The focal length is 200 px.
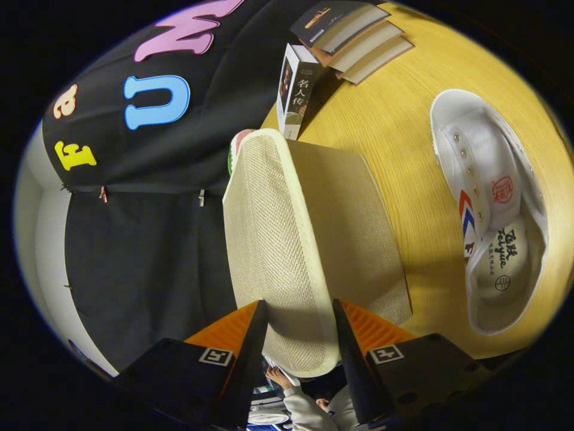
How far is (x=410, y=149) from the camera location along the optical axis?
0.204 meters

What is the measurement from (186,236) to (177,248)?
101 millimetres

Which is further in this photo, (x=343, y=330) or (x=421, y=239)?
(x=421, y=239)

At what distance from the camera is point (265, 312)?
135 mm

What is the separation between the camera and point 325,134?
0.369 meters

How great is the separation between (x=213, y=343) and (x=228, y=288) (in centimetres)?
109.9

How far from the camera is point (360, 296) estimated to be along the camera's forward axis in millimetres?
160

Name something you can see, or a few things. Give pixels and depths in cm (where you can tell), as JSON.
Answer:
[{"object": "wooden table", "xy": [392, 131], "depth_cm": 22.7}, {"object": "upright book", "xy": [296, 90], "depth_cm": 29.0}, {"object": "booth wall", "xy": [153, 239], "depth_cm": 97.7}, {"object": "white canvas shoe", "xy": [491, 209]}]

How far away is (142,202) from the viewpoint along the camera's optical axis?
100.3cm

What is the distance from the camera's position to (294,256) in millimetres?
125

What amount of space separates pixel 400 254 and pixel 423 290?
0.064 m

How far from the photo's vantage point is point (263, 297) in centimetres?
14.6

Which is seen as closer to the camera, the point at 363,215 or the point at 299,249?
the point at 299,249

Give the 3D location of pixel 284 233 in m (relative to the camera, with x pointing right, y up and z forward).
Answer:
(-0.002, -0.014, 0.133)

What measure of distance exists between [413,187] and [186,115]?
89.2cm

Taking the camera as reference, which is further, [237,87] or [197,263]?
[197,263]

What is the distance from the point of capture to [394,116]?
217 millimetres

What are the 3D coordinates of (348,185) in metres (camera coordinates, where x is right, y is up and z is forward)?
(0.070, 0.040, 0.217)
